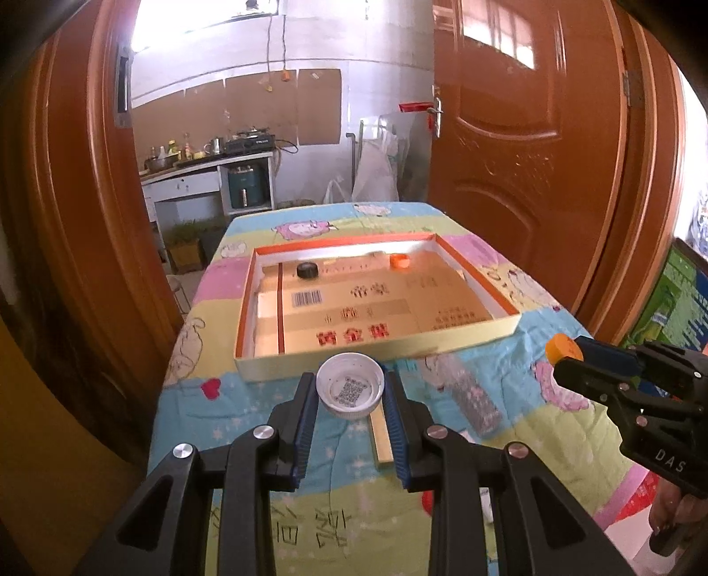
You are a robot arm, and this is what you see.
Relative to the camera, the surface at x=215, y=165 sits at a depth of 4 ft.
From the camera's viewpoint, the farther of the surface at x=385, y=323 and the surface at x=394, y=184 is the surface at x=394, y=184.
The surface at x=171, y=251 appears at a camera distance of 5 ft.
The range from the camera to the surface at x=352, y=186 is 6 ft.
The actual distance between the surface at x=385, y=323 and the surface at x=171, y=251 is close to 6 ft.
Checking the surface at x=163, y=293 against the surface at x=581, y=344, the farther from the camera turns out to be the surface at x=163, y=293.
